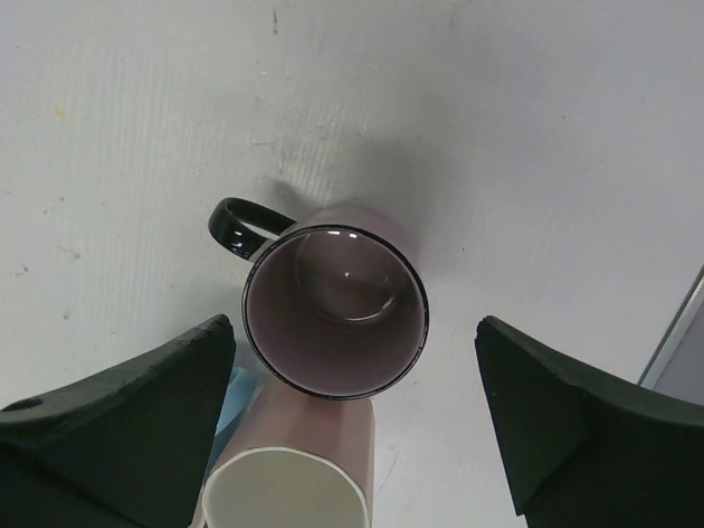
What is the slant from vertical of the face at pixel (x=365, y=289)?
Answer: ~89 deg
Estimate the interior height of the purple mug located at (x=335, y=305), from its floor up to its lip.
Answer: ~82 mm
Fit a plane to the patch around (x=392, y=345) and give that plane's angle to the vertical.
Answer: ~1 deg
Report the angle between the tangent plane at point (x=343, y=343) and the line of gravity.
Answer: ~1 deg
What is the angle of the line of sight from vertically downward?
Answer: ~17 deg
